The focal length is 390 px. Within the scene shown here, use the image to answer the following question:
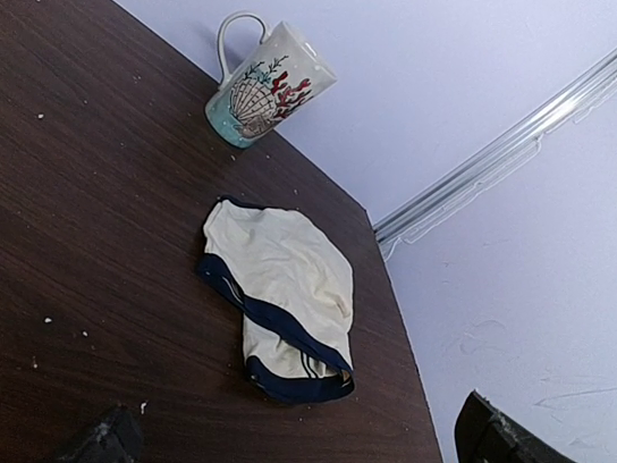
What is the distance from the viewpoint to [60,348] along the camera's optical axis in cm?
15.6

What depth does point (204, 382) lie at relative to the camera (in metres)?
0.219

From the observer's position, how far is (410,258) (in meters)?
0.690

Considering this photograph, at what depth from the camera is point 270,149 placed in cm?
51.9

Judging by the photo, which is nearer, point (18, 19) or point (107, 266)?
point (107, 266)

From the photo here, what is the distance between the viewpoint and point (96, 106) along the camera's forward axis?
0.275 m

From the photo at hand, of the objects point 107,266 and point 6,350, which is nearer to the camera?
point 6,350

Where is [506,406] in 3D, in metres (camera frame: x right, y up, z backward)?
(0.266, -0.233, -0.432)

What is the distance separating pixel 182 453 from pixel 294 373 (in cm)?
11.6

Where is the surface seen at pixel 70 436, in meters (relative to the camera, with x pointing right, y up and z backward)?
(-0.107, -0.094, -0.135)

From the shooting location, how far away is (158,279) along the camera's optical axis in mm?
237

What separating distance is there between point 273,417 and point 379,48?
496 millimetres

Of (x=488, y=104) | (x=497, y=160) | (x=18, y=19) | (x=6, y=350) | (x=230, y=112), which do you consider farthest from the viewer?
(x=497, y=160)

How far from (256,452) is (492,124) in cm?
64.3

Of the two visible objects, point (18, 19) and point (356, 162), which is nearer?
point (18, 19)

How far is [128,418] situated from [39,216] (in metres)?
0.154

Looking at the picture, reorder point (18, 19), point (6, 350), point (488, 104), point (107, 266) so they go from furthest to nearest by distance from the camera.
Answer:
point (488, 104), point (18, 19), point (107, 266), point (6, 350)

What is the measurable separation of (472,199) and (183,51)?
54.0cm

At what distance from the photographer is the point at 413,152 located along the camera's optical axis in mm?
651

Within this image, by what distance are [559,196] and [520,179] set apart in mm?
87

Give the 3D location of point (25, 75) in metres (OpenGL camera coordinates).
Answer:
(-0.214, 0.119, -0.220)

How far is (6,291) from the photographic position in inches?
5.76

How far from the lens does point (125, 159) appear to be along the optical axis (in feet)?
0.894
